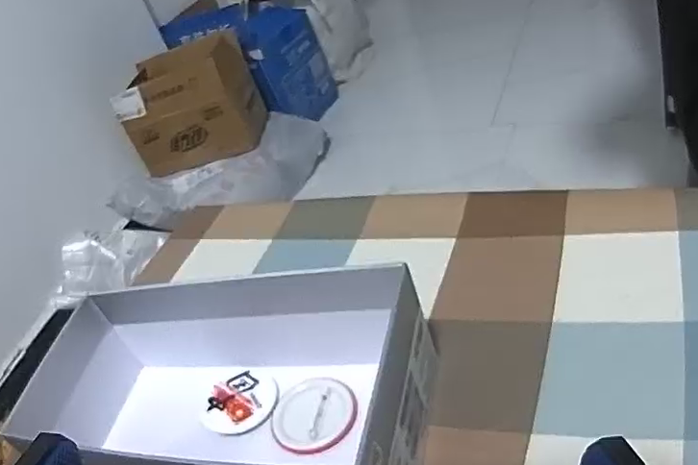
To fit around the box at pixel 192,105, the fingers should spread 29 cm.
